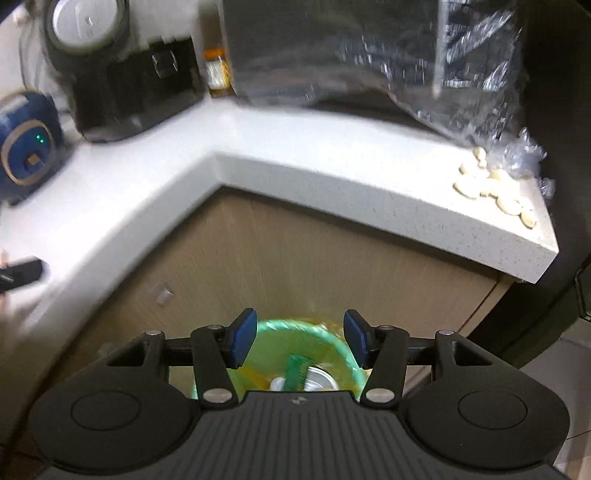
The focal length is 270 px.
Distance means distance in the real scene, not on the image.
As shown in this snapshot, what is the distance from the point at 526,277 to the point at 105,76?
2.281 ft

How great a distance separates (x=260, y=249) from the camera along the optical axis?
47.2 cm

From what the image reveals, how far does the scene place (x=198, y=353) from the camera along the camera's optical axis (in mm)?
76

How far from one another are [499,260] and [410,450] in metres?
0.28

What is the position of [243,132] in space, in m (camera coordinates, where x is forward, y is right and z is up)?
(0.383, -0.087, 0.180)

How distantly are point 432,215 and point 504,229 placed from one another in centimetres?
7.8

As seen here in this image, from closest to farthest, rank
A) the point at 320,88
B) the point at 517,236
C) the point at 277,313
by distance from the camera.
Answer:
the point at 517,236 < the point at 320,88 < the point at 277,313

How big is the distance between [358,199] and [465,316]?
241 mm

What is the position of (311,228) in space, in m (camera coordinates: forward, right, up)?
(0.376, 0.014, 0.031)

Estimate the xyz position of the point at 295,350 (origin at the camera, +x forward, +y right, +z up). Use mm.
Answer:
(599, -12, -227)

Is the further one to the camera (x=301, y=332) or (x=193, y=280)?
(x=301, y=332)

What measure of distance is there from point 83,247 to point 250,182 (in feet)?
0.73

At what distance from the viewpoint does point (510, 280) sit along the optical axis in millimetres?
263

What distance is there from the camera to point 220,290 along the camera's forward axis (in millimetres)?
476

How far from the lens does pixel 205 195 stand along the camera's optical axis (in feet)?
1.16

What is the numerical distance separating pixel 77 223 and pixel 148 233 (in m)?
0.11

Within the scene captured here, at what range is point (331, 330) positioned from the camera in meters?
0.55

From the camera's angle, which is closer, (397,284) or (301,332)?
(397,284)

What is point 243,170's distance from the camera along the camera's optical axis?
0.34m

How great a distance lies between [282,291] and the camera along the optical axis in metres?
0.55

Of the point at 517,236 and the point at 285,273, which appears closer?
the point at 517,236

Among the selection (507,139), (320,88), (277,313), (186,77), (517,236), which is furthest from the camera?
(277,313)

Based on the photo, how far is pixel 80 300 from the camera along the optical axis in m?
0.21
